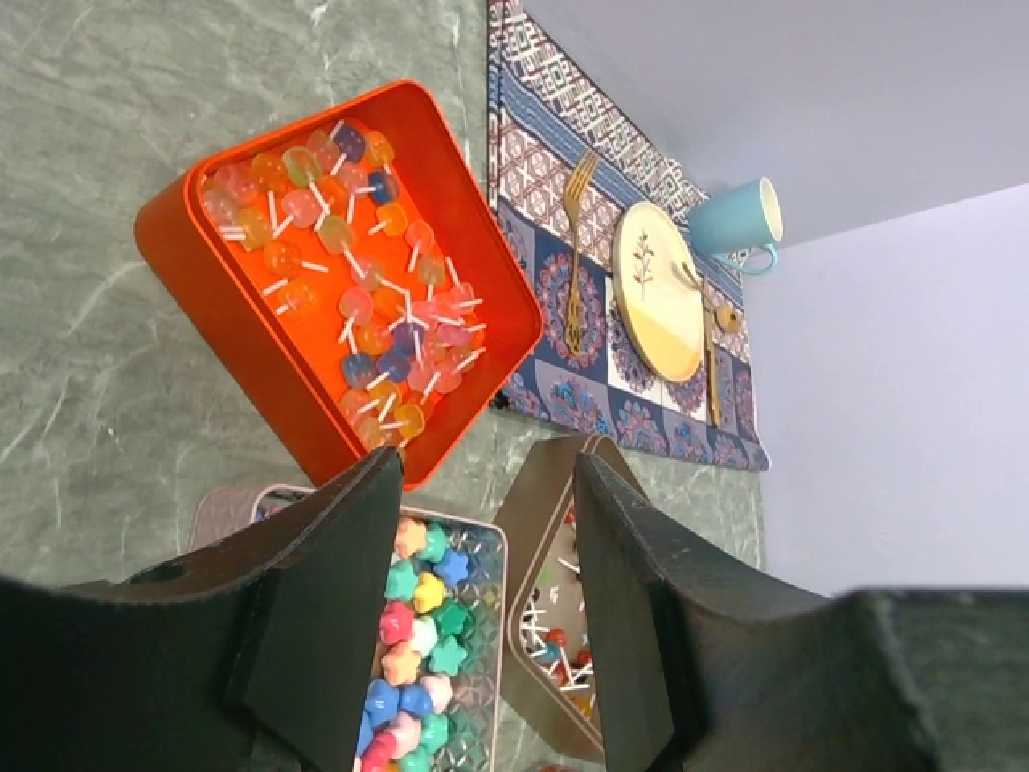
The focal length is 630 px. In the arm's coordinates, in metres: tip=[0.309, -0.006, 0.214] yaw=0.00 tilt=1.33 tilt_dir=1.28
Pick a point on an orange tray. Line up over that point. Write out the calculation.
Orange tray: at (283, 357)
Spot straight below the gripper: (142, 518)
Offset right in the image ~ 0.028 m
Offset up in the image ~ 0.071 m
Image right, in the arm's axes = (cos(yaw), sin(yaw)) = (cos(0.00), sin(0.00)) = (1.000, 0.000)
Image up, in the arm's axes = (-sin(yaw), cos(yaw)) = (0.000, 1.000)
Move = offset right * image right + offset up * image up = 0.028 * (1.000, 0.000) + 0.071 * (0.000, 1.000) = (0.028, 0.071) m
Target = tip + move = (0.309, -0.006) + (0.028, 0.071) = (0.337, 0.065) m
Length of the move = sqrt(0.028**2 + 0.071**2) = 0.076 m
Already lined up (within 0.02 m)? 0.076 >= 0.02, so no
